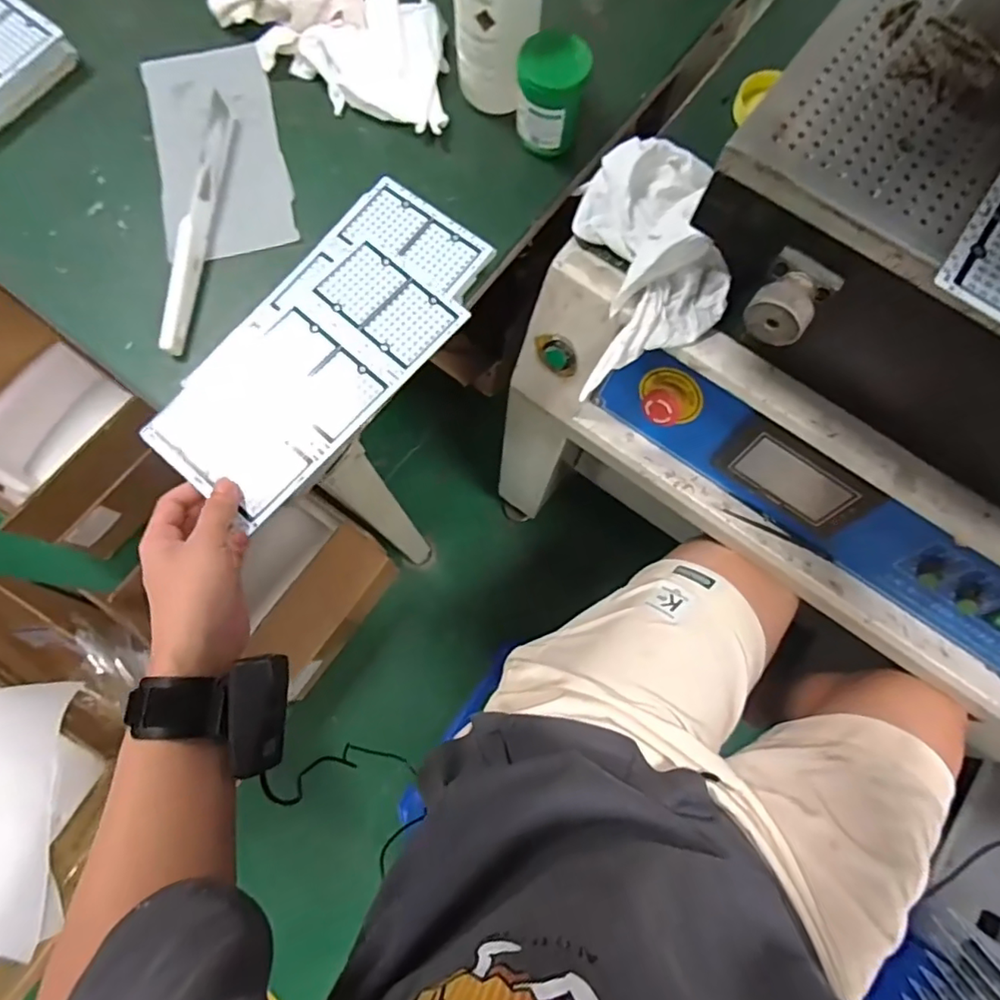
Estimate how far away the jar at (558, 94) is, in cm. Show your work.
Edge pixels: (566, 31), (532, 154)
Physical span ≈ 11.5 cm
Span in pixels = √((566 − 532)² + (154 − 31)²) = 128 px
Focal length ≈ 580 px
Distance = focal length × physical span / span in pixels = 580 × 11.5 / 128 = 52.1 cm
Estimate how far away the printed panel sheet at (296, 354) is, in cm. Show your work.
Edge pixels: (451, 219), (194, 487)
Physical span ≈ 29.7 cm
Span in pixels = √((451 − 194)² + (487 − 219)²) = 371 px
Distance = focal length × physical span / span in pixels = 580 × 29.7 / 371 = 46.4 cm
